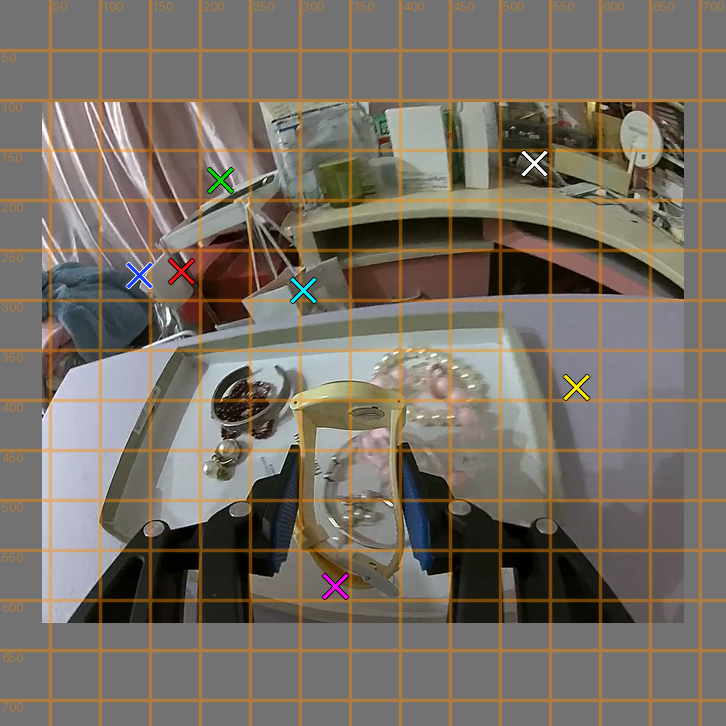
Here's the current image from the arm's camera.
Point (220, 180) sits 70.9 cm from the camera.
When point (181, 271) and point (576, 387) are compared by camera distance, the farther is point (181, 271).
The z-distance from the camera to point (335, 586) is 12.2 cm.
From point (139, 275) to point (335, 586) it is 122.4 cm.
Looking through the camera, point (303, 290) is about 52.2 cm away.
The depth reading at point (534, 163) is 50.4 cm.
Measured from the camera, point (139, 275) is 87.6 cm away.
